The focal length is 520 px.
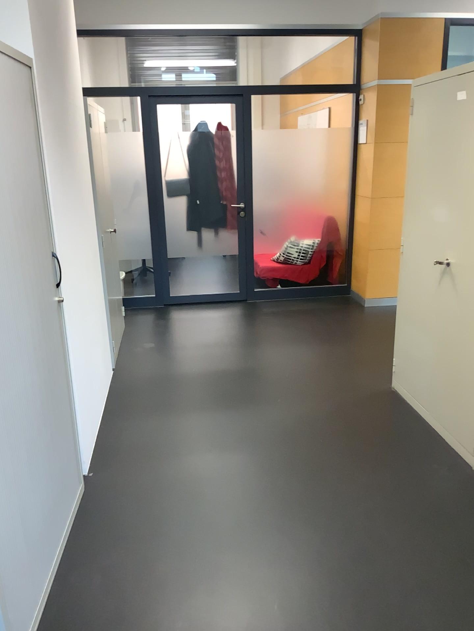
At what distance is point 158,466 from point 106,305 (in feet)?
4.59

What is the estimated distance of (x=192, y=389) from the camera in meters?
3.56

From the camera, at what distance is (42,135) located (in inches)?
83.2

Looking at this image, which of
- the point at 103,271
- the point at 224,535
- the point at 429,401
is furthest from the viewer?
the point at 103,271

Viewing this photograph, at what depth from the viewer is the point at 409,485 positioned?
2459 millimetres

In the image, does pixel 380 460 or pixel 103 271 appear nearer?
pixel 380 460

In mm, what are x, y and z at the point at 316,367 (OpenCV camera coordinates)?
(588, 432, 3855)

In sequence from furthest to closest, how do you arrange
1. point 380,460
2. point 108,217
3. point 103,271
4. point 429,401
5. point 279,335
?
point 279,335
point 108,217
point 103,271
point 429,401
point 380,460

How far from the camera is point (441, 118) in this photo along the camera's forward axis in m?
2.67

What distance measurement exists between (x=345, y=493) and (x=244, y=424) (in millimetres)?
826

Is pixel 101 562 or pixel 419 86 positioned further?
pixel 419 86

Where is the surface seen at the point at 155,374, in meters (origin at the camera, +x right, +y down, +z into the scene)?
(-0.58, 0.48, 3.80)

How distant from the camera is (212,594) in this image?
1.89 meters

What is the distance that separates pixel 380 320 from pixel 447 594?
122 inches

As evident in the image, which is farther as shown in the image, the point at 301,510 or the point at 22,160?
the point at 301,510

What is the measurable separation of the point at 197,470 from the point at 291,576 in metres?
0.81

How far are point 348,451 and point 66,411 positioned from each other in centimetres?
145

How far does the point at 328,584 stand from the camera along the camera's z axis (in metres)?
1.92

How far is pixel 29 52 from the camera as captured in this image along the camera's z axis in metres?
1.87

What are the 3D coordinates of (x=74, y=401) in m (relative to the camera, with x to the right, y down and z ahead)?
(-0.79, 0.46, 2.56)

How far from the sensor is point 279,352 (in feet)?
13.6

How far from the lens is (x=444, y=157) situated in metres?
2.70

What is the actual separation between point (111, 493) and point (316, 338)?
2.42m
